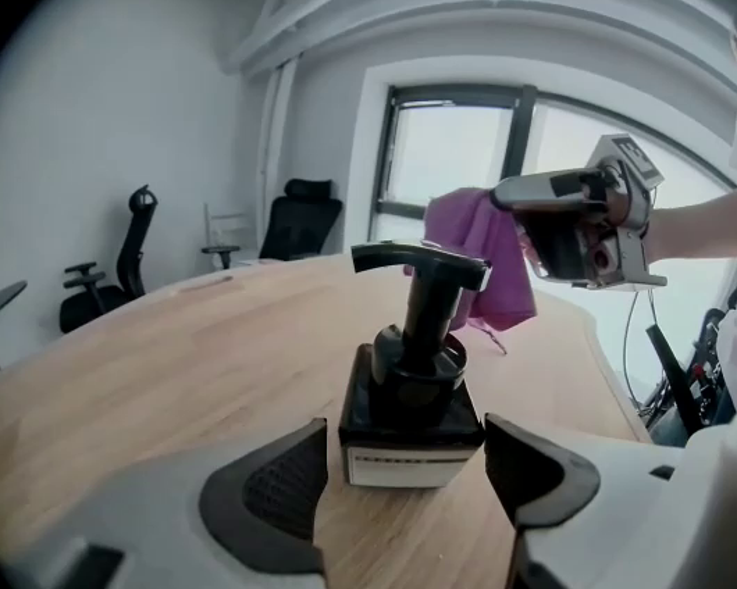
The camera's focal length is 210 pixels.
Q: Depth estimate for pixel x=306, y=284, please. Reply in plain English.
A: Approximately 400 mm.
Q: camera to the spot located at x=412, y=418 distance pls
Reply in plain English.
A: 88 mm from the camera.
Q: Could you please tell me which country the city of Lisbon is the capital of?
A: Portugal
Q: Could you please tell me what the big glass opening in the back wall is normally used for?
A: Letting in daylight
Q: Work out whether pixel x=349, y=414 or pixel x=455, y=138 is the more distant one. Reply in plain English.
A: Pixel x=455, y=138, it's more distant.
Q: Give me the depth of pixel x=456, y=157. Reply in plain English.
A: Estimated at 1153 mm.
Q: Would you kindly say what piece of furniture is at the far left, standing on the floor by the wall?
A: A black office chair
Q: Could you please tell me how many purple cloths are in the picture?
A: One
